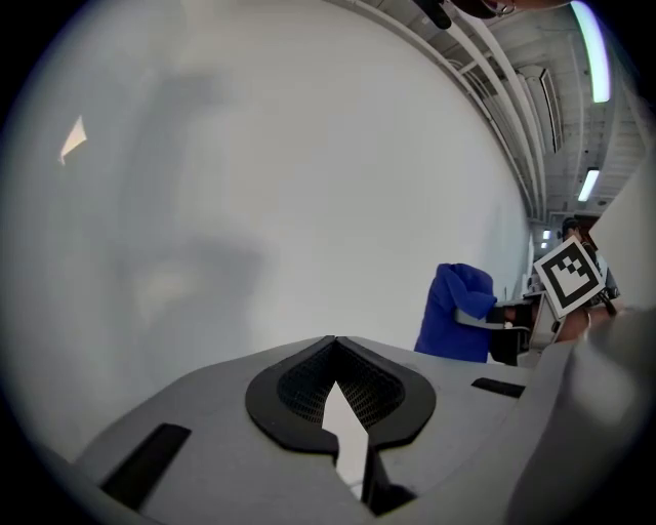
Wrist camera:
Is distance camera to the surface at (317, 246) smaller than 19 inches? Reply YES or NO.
YES
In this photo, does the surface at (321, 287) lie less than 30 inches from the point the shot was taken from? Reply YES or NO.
YES
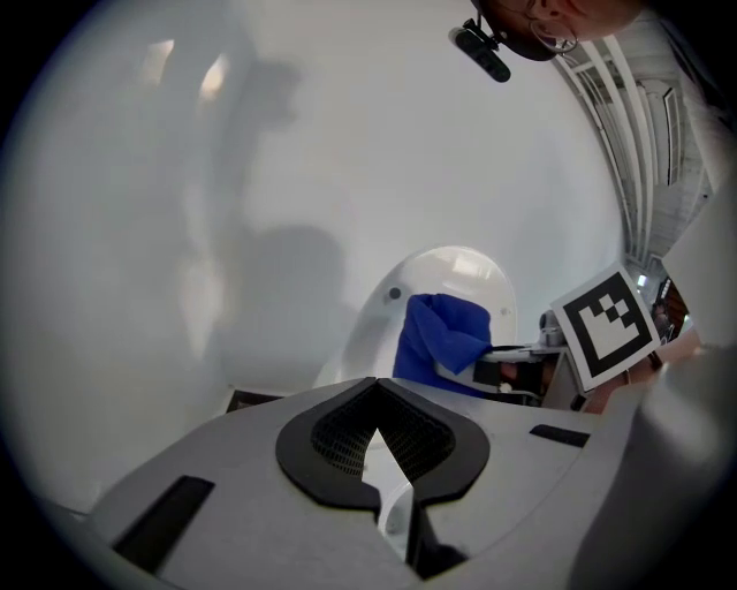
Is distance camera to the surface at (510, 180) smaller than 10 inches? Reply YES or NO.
NO
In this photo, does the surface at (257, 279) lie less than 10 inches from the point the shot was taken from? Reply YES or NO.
NO
